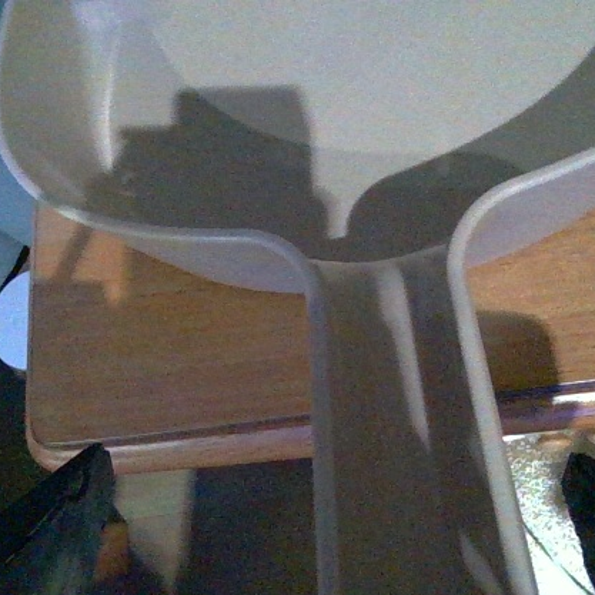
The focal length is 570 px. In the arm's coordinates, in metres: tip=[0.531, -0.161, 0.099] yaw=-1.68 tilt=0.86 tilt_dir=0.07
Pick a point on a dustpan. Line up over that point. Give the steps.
Dustpan: at (301, 116)
Spot straight below the gripper: (335, 470)
Error right in the image: about -0.017 m
Error up in the image: about 0.132 m
Image right, in the arm's axes = (cos(yaw), sin(yaw)) = (cos(-1.68), sin(-1.68)) = (-0.109, -0.994)
Image up, in the arm's axes = (-sin(yaw), cos(yaw)) = (0.994, -0.109)
Move = error right * image right + error up * image up = -0.017 * (-0.109, -0.994) + 0.132 * (0.994, -0.109) = (0.133, 0.003) m
New position = tip + move = (0.531, -0.161) + (0.133, 0.003) = (0.664, -0.158) m
Length of the move = sqrt(0.133^2 + 0.003^2) = 0.133 m
Lined up to begin with (within 0.02 m)? 0.133 >= 0.02, so no
